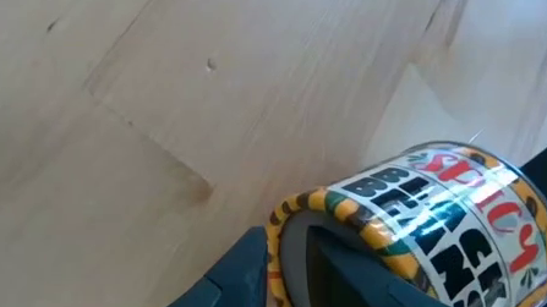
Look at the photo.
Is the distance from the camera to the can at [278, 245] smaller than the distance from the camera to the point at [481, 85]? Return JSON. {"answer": true}
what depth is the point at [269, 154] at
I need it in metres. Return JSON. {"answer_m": 0.133}
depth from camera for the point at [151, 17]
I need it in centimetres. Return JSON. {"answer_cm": 10.9}
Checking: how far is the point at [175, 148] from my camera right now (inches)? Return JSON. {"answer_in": 4.5}
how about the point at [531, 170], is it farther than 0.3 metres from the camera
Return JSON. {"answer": false}
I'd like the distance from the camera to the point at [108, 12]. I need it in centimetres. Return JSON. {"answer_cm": 10.2}
